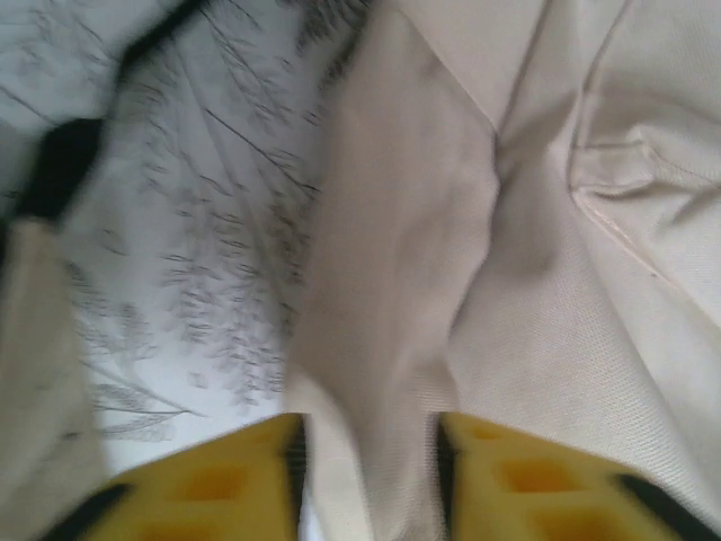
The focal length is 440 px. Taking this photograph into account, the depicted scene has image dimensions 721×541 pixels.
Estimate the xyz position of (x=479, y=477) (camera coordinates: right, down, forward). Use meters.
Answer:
(0.017, 0.030, 0.064)

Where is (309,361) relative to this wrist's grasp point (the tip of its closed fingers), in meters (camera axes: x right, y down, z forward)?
(-0.020, -0.005, 0.049)

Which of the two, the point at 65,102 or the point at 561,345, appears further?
the point at 561,345

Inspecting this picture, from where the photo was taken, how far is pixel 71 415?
0.351 ft

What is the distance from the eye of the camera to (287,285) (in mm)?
144

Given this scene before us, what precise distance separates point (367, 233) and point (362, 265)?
0.011 meters

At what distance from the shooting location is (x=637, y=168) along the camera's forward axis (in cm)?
18.8

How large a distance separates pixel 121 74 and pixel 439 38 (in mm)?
104

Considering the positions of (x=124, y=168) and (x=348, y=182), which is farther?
(x=348, y=182)

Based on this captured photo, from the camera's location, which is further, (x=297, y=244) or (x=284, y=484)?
(x=297, y=244)

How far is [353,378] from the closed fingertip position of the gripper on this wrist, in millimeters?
50

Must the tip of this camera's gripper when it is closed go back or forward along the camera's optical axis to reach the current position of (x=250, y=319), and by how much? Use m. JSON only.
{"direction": "forward", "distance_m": 0.045}

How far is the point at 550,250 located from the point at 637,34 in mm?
100

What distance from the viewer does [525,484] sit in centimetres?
7.2

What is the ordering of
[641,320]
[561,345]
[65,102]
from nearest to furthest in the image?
[65,102] → [561,345] → [641,320]

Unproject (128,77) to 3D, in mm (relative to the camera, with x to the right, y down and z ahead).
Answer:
(-61, -50, 113)

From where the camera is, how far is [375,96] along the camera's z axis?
0.146m

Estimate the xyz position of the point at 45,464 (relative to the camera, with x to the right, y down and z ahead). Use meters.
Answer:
(-0.074, 0.045, 0.100)

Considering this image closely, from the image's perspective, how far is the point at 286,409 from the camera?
0.146 metres

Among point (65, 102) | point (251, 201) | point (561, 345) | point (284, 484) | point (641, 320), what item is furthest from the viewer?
point (641, 320)

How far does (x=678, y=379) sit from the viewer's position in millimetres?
209

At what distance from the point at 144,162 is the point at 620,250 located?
19.4 cm

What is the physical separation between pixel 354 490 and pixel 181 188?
0.114 meters

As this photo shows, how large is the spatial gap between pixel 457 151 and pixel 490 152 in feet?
0.055

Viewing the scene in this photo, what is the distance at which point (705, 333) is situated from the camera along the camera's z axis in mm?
207

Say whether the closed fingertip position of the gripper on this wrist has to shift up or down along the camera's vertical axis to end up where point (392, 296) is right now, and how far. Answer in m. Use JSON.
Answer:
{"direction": "up", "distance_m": 0.025}

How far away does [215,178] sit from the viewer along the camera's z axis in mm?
128
